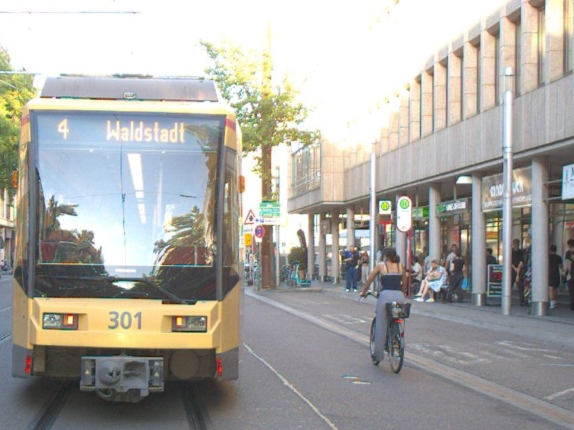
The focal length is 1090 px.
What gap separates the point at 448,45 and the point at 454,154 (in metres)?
3.48

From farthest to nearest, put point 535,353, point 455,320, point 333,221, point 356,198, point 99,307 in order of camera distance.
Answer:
1. point 333,221
2. point 356,198
3. point 455,320
4. point 535,353
5. point 99,307

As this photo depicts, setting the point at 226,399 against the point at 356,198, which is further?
the point at 356,198

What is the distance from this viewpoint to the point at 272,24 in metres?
53.9

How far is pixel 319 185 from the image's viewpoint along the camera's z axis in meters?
55.6

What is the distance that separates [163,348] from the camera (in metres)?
9.77

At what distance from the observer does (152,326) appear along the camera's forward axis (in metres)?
9.84

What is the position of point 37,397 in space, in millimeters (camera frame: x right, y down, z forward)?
(-2703, 1890, 11642)

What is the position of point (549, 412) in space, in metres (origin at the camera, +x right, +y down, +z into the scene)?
(2.81, 2.02, 11.97)

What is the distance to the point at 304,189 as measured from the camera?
62.6 m

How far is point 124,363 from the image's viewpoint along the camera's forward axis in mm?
9488

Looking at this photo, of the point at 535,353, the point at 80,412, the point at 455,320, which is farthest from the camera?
the point at 455,320

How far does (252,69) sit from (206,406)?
3923cm

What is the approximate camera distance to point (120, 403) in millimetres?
10120

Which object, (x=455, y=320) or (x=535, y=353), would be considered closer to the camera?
(x=535, y=353)

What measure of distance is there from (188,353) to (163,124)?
85.4 inches

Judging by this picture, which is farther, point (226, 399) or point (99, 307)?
point (226, 399)

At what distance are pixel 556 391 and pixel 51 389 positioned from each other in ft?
20.3

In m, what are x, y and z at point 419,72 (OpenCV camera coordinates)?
(4.62, -4.81, 39.38)

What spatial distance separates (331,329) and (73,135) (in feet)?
49.8

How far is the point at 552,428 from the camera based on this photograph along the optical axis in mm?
10793

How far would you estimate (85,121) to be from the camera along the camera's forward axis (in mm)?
10565

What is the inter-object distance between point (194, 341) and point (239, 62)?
39781 mm
